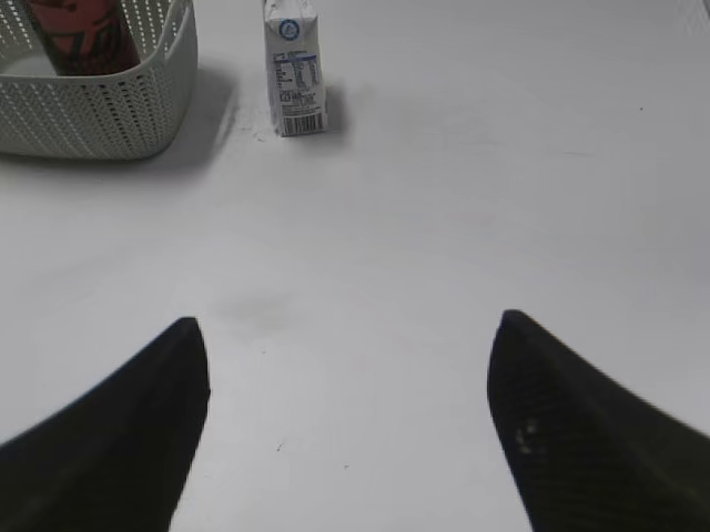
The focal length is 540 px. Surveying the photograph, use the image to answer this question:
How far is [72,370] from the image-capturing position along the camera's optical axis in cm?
32.9

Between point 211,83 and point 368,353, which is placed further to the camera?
point 211,83

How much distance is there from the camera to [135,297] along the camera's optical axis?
35.9 centimetres

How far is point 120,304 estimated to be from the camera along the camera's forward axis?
355 millimetres

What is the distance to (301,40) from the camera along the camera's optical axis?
0.38 meters

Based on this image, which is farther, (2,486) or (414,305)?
(414,305)

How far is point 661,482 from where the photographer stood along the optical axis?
2.46 inches

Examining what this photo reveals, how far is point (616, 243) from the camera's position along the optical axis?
37.9 cm

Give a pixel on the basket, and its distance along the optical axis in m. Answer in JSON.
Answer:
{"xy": [110, 118], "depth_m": 0.375}

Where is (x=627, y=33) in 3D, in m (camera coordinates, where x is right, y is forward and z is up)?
(0.257, 0.522, 0.202)

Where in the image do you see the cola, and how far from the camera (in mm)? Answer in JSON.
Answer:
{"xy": [83, 32], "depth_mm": 358}

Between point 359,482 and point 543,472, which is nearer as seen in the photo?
point 543,472

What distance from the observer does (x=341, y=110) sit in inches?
18.33

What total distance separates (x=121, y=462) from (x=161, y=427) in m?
0.02

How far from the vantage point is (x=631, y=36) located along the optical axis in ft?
1.71

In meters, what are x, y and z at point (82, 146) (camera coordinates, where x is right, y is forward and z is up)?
(-0.202, 0.403, 0.073)

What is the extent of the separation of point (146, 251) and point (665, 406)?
34.0cm

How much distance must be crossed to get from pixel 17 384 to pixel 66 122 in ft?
0.58

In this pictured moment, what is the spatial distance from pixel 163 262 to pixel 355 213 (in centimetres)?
13.8
